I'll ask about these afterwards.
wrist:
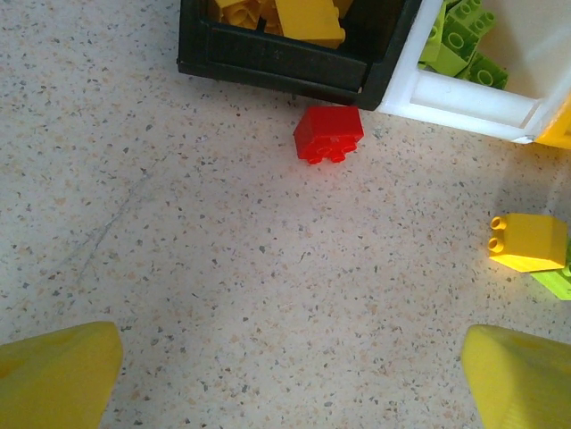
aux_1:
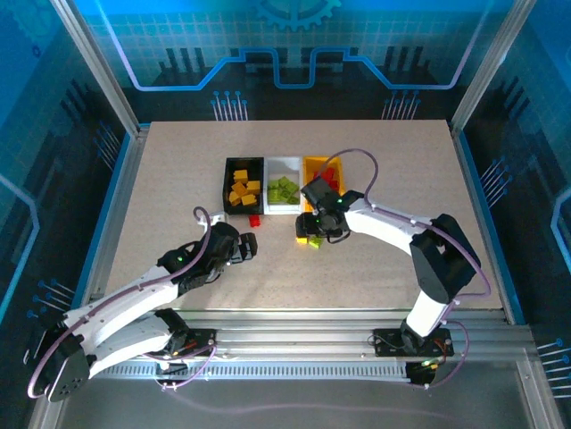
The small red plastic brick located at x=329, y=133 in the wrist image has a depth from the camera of 0.196 metres.
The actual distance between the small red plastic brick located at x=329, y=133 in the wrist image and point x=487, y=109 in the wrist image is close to 0.112 metres.
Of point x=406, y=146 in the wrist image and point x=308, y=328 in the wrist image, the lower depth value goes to point x=308, y=328 in the wrist image.
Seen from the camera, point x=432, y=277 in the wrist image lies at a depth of 0.227 metres.
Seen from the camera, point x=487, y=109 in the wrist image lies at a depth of 0.224 metres.
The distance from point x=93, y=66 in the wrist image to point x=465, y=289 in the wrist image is 0.272 metres.
